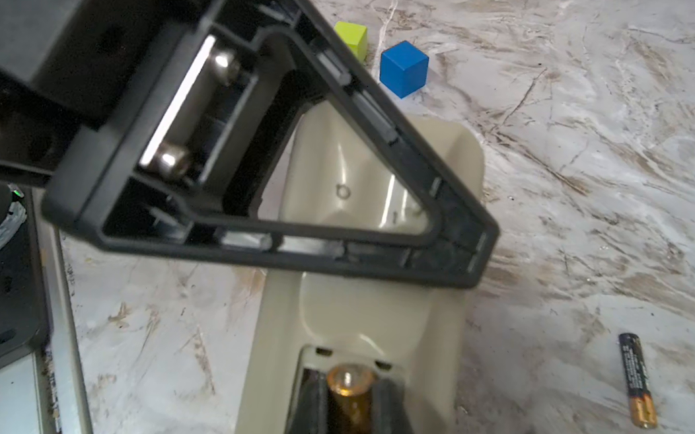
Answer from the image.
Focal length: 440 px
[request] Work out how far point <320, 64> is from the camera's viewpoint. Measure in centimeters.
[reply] 9.1
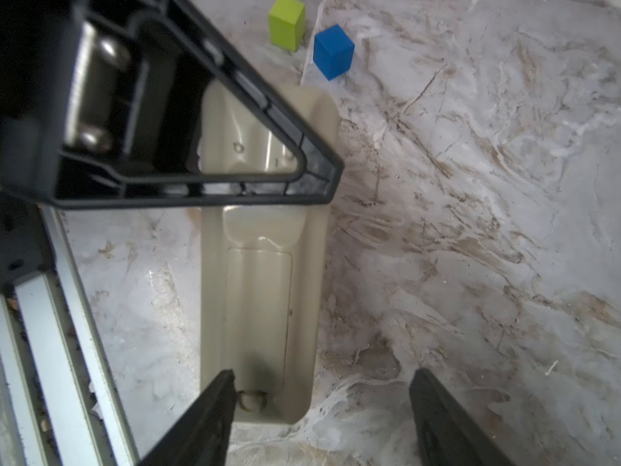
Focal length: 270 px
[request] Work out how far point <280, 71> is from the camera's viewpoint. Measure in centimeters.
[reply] 28.9
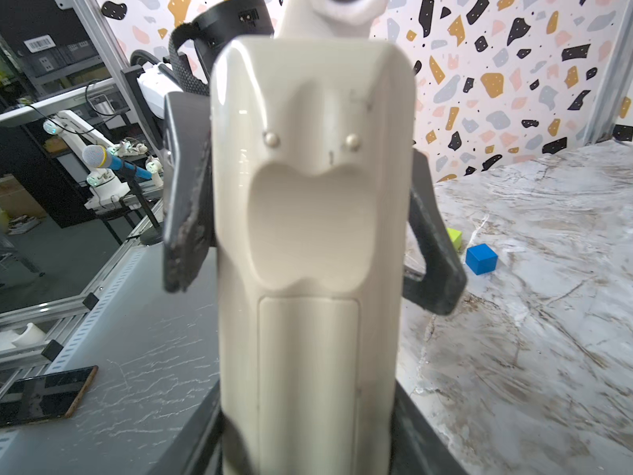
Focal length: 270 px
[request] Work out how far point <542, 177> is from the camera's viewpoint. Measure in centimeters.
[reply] 57.7
